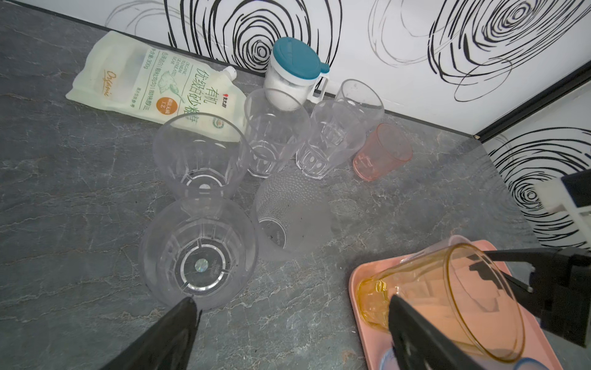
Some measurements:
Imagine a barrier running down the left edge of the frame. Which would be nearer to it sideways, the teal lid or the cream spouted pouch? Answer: the cream spouted pouch
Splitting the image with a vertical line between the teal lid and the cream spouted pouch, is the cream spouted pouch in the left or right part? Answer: left
